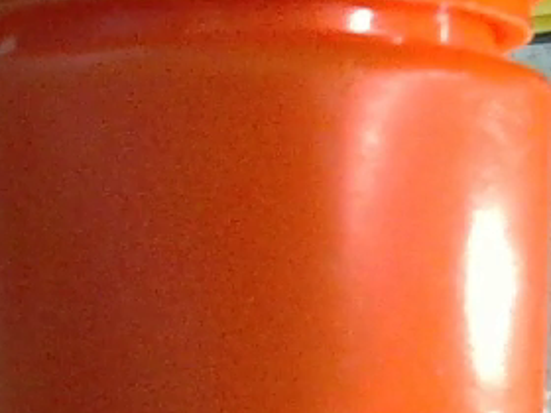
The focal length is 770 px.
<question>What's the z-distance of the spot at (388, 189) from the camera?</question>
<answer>5.1 cm</answer>
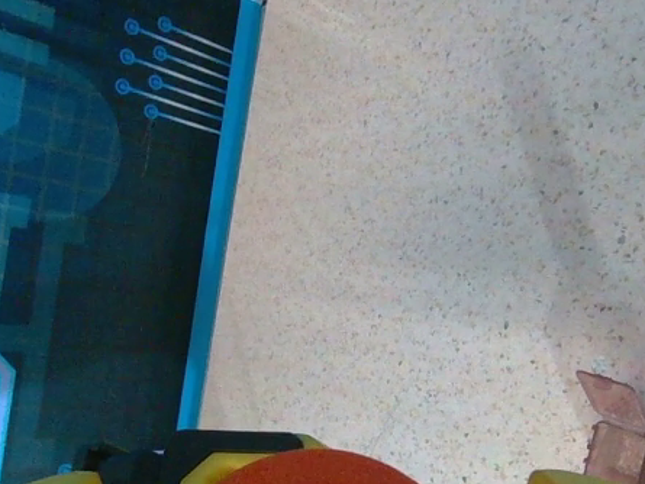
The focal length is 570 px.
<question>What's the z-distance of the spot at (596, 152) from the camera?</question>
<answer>34.1 cm</answer>
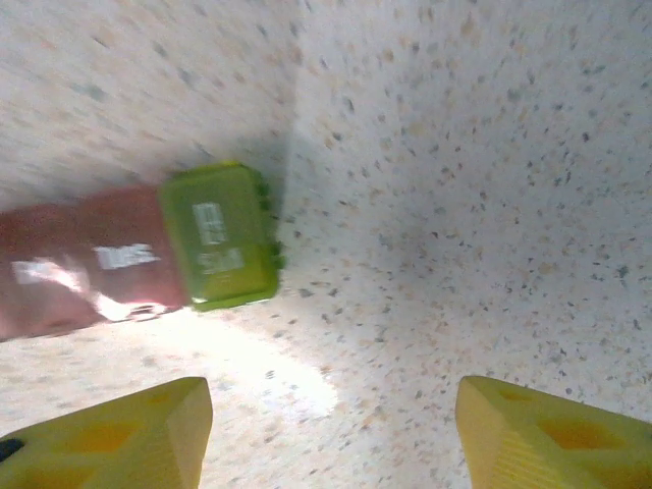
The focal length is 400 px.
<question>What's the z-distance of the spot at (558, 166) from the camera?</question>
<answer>13.1 cm</answer>
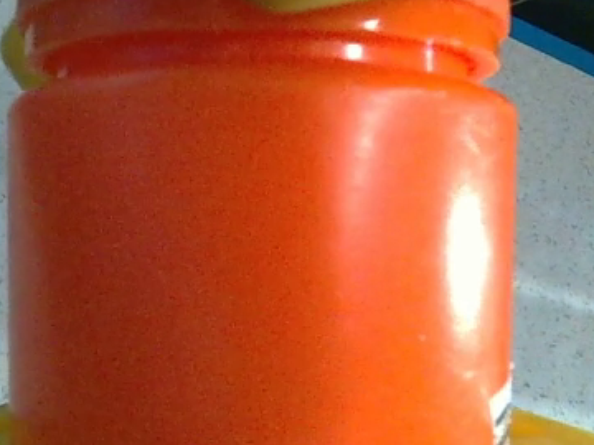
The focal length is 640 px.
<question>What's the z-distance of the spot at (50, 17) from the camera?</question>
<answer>5.4 cm</answer>
